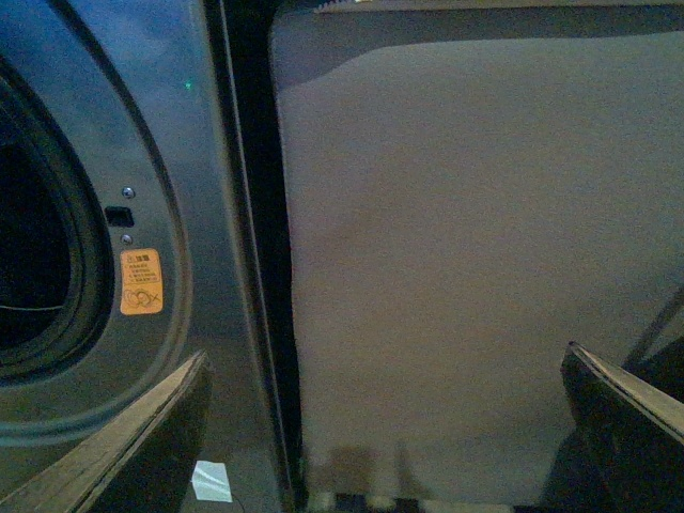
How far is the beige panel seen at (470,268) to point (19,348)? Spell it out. Forty centimetres.
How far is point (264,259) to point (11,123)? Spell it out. Nineteen centimetres.
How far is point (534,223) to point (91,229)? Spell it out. Thirty-one centimetres.
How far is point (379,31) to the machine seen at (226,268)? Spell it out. Nineteen centimetres.
